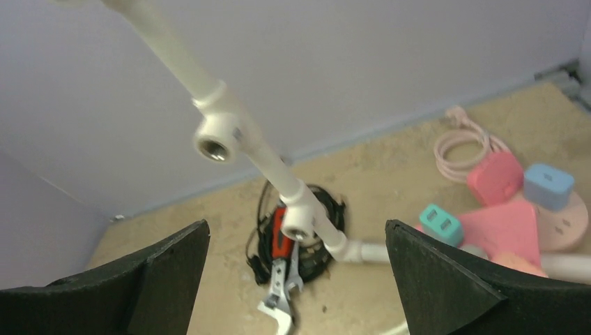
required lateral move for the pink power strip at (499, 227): right
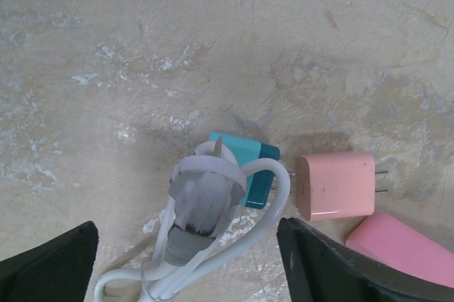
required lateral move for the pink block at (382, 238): right
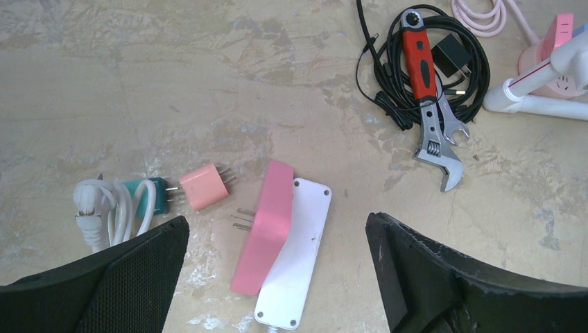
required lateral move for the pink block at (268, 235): left
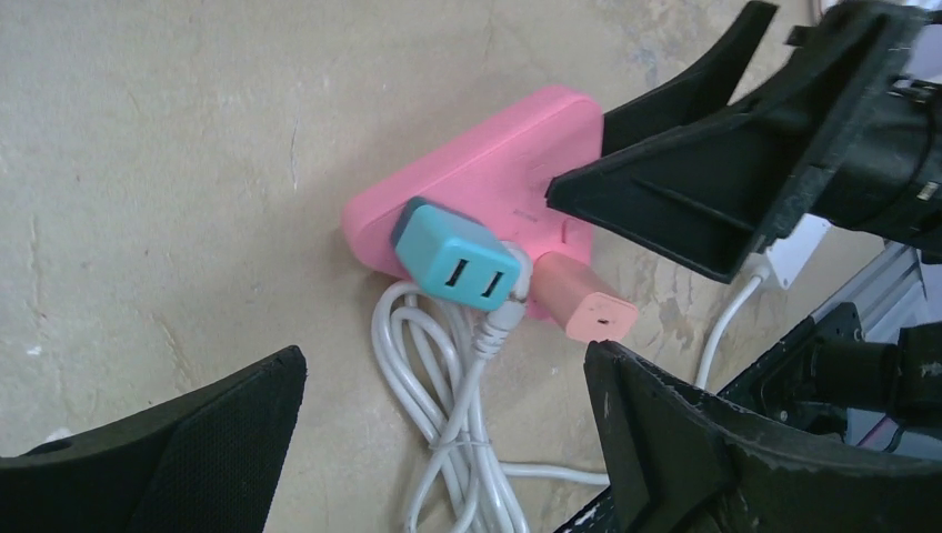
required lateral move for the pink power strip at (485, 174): right
